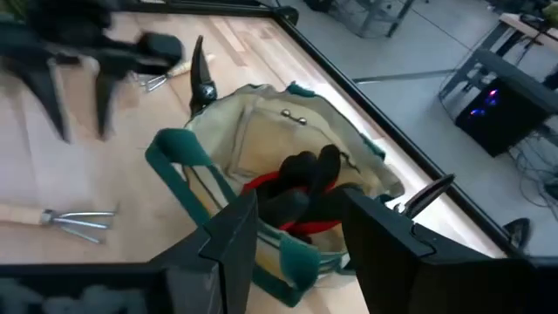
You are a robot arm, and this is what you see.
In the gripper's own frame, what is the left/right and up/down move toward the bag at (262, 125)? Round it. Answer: To line the gripper up with the bag at (262, 125) in its own frame, it should move 0.03 m to the left and 0.02 m down.
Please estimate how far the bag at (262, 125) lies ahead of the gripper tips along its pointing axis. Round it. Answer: 0.20 m more.
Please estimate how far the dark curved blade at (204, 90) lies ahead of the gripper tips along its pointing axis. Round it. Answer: 0.17 m more.
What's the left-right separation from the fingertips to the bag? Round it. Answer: Probably 0.03 m to the left.
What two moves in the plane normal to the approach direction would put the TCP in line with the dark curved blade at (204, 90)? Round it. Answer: Just 0.08 m to the left and 0.02 m up.
